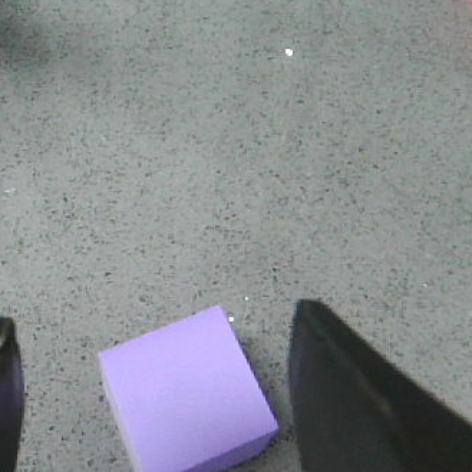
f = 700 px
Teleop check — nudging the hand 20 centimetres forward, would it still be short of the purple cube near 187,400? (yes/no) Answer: No
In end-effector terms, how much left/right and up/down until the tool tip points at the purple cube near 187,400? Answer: 1.2 centimetres to the right and 13.0 centimetres down, then it's aligned.
